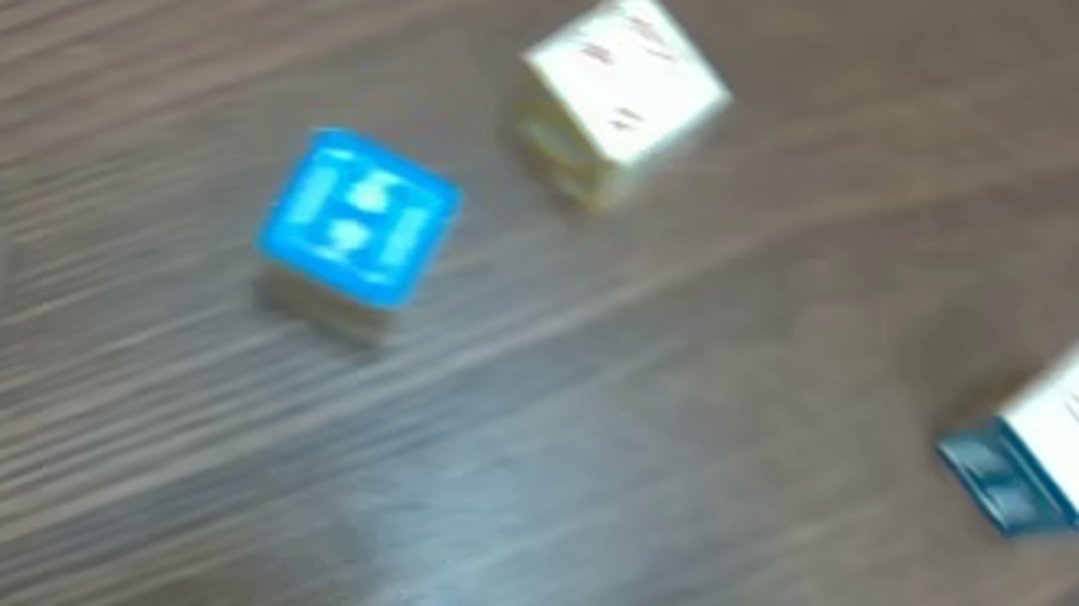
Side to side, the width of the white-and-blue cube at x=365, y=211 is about 31 millimeters.
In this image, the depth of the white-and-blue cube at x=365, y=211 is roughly 210 millimeters.
